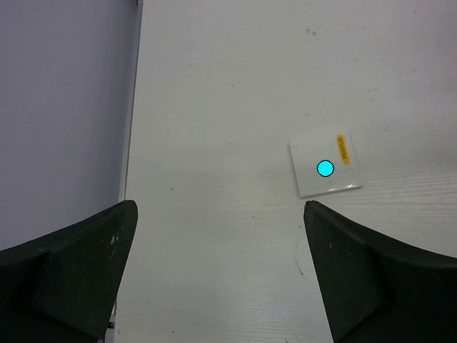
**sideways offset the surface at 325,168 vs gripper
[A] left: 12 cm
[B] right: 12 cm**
B

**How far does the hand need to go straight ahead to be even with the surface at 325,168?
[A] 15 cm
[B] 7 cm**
A

